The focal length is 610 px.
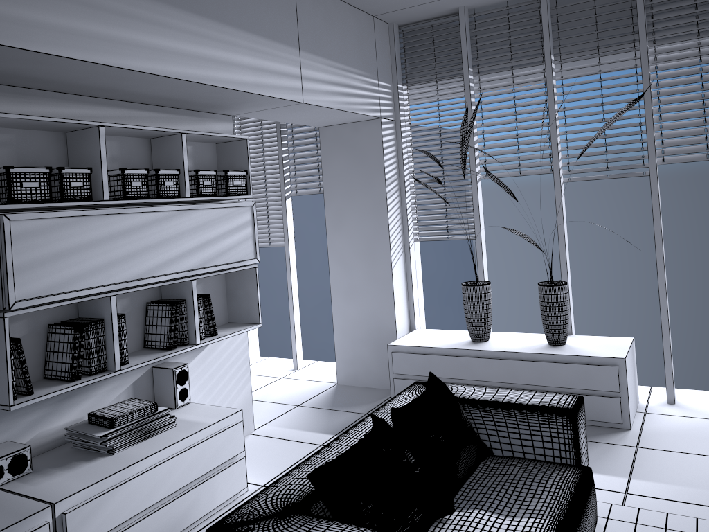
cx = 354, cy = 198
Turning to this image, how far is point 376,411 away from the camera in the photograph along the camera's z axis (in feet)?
9.51

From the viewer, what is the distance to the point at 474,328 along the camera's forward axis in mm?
4505

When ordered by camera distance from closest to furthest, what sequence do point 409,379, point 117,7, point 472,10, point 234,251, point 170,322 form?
point 117,7, point 170,322, point 234,251, point 409,379, point 472,10

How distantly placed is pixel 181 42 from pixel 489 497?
253cm

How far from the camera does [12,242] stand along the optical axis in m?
2.57

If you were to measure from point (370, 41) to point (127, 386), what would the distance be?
3.09 meters

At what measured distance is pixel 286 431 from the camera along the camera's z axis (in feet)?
13.9

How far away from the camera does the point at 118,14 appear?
2.76 metres

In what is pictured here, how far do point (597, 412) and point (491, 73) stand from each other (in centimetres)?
278

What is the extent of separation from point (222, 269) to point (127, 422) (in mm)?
1020

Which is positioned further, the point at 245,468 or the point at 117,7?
the point at 245,468

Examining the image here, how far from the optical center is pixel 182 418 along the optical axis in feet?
10.8

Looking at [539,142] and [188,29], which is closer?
[188,29]

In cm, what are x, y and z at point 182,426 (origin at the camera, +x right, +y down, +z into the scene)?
(-89, 118, 317)

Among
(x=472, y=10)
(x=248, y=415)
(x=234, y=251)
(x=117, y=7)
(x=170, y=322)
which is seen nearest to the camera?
(x=117, y=7)

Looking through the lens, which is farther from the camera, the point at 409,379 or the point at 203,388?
the point at 409,379

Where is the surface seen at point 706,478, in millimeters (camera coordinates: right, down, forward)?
(1809, 1439, 3136)

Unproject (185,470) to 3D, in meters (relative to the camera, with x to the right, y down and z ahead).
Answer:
(-0.82, 1.32, 2.95)

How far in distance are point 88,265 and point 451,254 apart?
1439 cm

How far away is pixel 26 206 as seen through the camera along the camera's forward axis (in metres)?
2.66

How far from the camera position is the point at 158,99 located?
3526mm

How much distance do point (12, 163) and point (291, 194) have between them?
3195 millimetres

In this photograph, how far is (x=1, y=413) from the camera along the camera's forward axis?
2.78 metres
